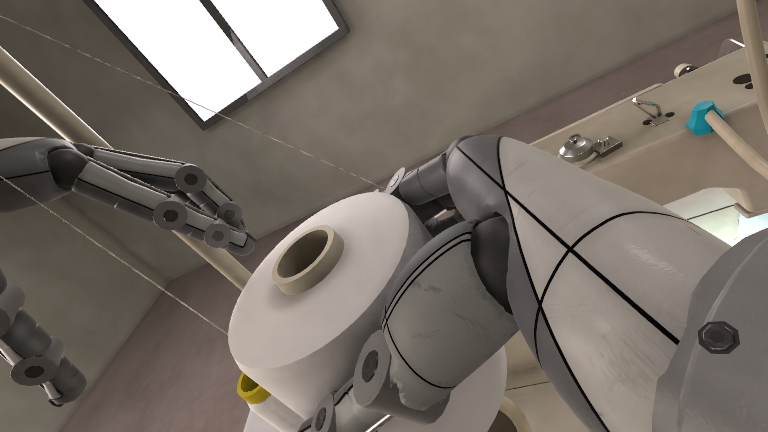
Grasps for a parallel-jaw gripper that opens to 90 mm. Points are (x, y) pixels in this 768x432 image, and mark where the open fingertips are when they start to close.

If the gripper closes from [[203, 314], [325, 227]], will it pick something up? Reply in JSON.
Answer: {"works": false, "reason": "slips"}

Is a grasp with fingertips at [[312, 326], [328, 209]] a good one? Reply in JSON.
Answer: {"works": true}

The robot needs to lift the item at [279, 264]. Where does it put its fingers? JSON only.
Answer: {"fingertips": [[262, 308], [356, 219]]}

